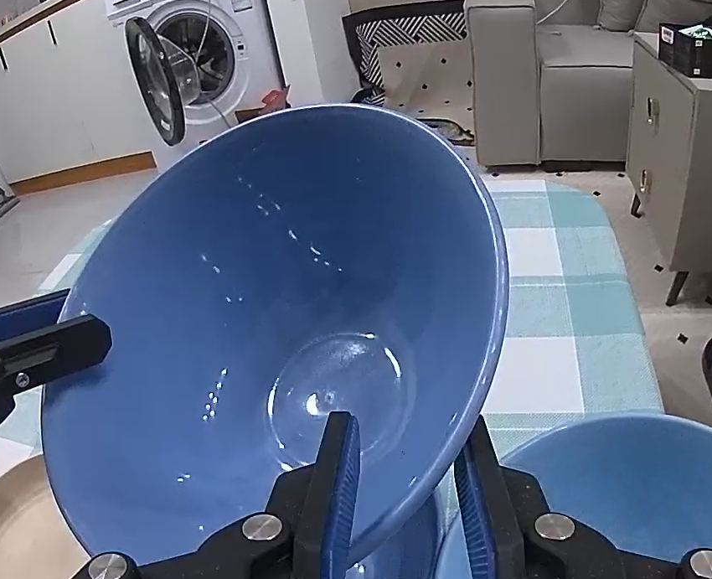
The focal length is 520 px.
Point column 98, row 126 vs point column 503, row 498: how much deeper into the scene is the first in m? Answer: 1.920m
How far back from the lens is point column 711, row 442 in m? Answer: 0.189m
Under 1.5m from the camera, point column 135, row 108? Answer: no
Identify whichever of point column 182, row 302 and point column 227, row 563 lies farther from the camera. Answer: point column 182, row 302
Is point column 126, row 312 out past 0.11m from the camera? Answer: yes
